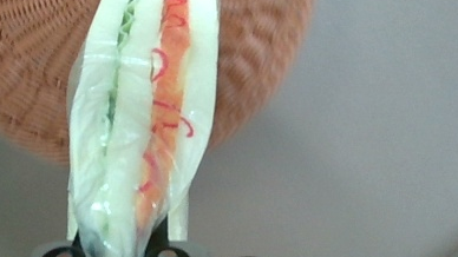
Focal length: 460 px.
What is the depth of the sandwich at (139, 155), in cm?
15.3
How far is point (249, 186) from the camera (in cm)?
39.7
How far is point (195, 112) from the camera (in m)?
0.162
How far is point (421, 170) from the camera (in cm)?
37.6
